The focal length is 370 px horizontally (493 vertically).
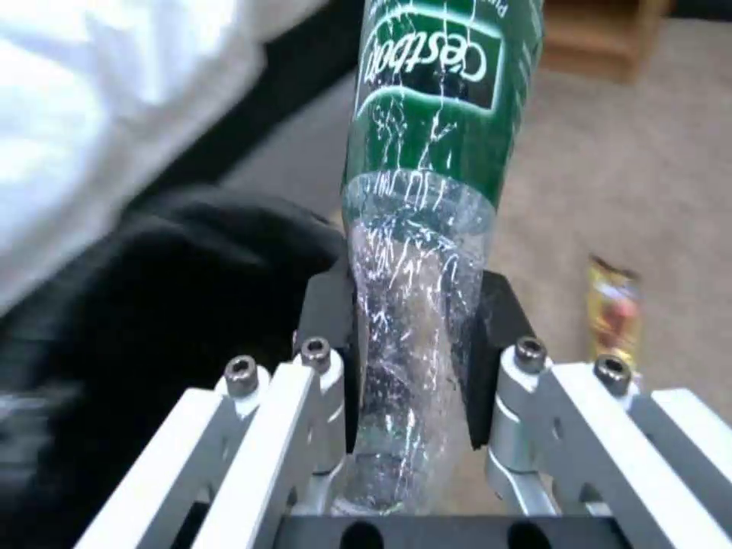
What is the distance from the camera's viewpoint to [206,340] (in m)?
0.295

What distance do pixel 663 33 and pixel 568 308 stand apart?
0.820 metres

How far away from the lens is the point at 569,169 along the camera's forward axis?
798mm

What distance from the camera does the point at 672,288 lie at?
60.9cm

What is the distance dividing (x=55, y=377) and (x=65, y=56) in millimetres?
313

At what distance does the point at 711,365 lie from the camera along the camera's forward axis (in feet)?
1.749

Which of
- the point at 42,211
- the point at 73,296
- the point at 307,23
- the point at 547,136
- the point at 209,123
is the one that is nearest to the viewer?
the point at 73,296

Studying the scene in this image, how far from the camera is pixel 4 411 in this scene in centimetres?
21.4

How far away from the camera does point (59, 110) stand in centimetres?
41.0

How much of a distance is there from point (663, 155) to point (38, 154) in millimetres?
1052

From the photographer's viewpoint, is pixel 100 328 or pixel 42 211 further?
pixel 42 211

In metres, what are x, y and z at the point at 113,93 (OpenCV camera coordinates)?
(-0.305, -0.164, 0.444)

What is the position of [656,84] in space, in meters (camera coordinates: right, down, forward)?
(0.707, -0.349, 0.900)

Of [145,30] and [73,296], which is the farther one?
[145,30]

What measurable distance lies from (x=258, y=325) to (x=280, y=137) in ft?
1.539

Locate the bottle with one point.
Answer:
(435,153)

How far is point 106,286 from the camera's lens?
25.0 centimetres

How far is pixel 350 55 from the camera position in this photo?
756 mm
